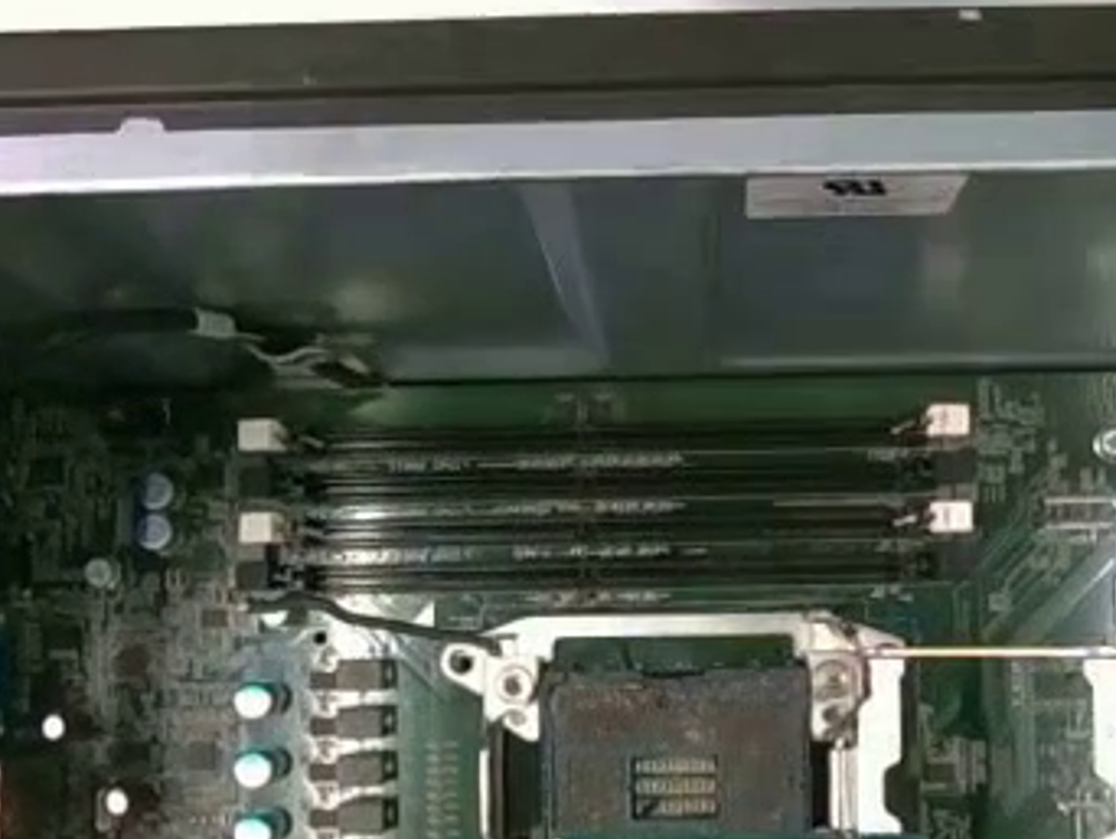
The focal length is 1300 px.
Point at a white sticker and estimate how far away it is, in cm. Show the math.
Position in the image: (781, 204)
Edge pixels: (748, 195), (957, 195)
Apparent span = 957 − 748 = 209 px
True span ≈ 3.0 cm
Depth = focal length × true span ÷ apparent span = 1300 × 3.0 ÷ 209 = 18.7 cm
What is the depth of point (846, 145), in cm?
14.4
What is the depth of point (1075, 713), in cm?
28.6
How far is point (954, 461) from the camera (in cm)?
27.5
